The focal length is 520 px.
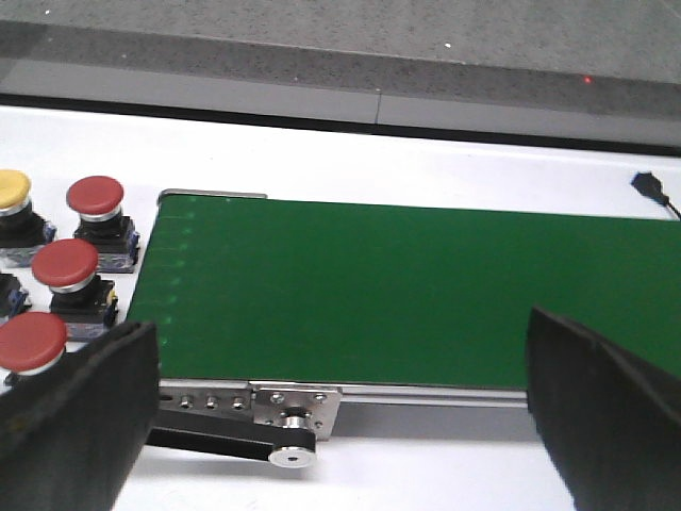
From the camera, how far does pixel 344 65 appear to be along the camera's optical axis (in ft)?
1.69

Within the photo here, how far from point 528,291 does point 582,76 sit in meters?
0.28

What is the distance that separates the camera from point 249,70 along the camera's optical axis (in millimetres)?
524

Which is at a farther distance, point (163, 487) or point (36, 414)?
point (163, 487)

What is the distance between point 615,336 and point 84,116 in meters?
0.53

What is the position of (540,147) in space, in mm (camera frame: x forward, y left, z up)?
(595, -225, 96)

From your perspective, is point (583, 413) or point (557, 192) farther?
point (557, 192)

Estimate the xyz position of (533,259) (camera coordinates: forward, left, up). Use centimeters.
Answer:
(37.9, -13.9, -2.0)

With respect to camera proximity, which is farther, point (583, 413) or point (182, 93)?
point (182, 93)

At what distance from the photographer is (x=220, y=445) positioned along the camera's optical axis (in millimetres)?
296

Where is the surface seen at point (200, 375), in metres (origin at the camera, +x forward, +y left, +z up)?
(0.291, 0.078, -0.079)

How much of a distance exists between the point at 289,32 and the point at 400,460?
39.9 centimetres

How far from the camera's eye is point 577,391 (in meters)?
0.09

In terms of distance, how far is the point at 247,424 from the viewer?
0.29 m

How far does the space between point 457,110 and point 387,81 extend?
0.285 ft

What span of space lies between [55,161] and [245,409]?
33.6 centimetres

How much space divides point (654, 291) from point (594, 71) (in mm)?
256

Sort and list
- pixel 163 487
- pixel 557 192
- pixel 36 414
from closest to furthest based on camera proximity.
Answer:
1. pixel 36 414
2. pixel 163 487
3. pixel 557 192

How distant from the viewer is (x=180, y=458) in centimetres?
32.6

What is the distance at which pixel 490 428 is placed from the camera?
0.36 meters

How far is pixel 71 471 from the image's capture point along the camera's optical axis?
72 mm

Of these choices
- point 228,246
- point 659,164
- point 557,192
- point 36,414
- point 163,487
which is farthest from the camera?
point 659,164

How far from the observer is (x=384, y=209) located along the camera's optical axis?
0.40 m
